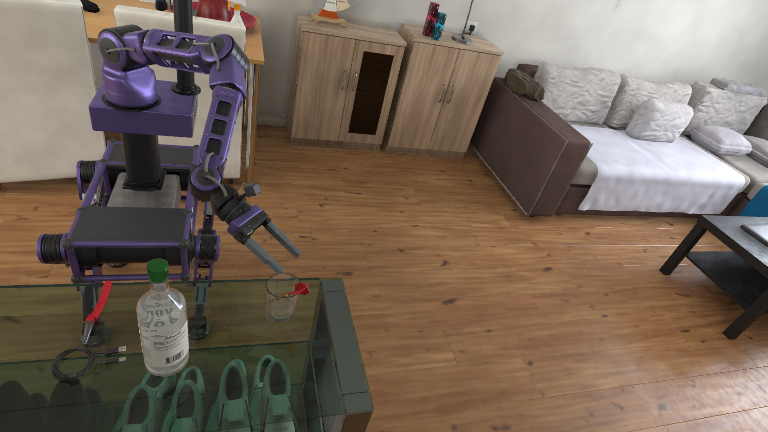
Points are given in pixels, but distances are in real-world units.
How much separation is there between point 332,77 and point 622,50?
8.107 feet

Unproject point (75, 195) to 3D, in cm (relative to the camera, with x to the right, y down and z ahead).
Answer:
(-155.0, -10.3, 221.3)

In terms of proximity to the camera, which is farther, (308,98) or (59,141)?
(308,98)

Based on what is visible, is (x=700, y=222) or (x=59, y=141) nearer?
(x=59, y=141)

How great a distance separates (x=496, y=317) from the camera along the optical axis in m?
2.19

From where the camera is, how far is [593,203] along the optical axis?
306.1 cm

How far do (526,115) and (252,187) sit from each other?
2.50 meters

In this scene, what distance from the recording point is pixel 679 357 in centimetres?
224.9

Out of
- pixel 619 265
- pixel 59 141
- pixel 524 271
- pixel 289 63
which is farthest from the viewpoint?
pixel 289 63

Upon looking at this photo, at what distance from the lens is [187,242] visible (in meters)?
1.36

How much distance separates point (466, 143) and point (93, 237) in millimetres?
2670

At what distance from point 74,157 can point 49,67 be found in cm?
45.7

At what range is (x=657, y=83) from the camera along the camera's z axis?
3590mm

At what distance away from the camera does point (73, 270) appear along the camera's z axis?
131.6 centimetres

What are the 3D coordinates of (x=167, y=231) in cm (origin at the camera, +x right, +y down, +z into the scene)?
(-67.7, 4.8, 137.8)

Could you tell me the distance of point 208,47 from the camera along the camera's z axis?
1.06 meters

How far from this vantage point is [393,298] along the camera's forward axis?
213.4cm

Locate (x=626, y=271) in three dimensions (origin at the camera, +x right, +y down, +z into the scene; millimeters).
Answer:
(1522, 348, 2765)

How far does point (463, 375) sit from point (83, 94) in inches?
82.59

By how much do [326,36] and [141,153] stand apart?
5.212 feet

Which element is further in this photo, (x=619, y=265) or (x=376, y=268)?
(x=619, y=265)

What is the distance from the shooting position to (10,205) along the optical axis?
206.3cm

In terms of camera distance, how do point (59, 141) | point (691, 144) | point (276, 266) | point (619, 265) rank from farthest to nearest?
point (691, 144), point (619, 265), point (59, 141), point (276, 266)
